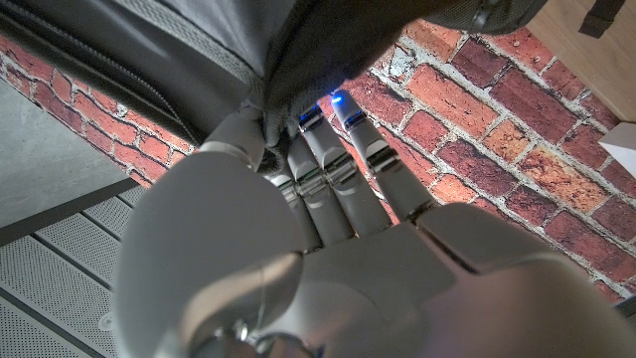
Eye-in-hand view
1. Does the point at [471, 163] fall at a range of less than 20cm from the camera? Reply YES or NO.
NO
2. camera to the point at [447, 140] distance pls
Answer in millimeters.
481mm
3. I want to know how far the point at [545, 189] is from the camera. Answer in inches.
19.0in
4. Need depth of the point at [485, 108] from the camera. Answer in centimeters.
44.7cm
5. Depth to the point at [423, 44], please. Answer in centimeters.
42.5cm
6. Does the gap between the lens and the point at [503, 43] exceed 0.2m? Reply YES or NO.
YES
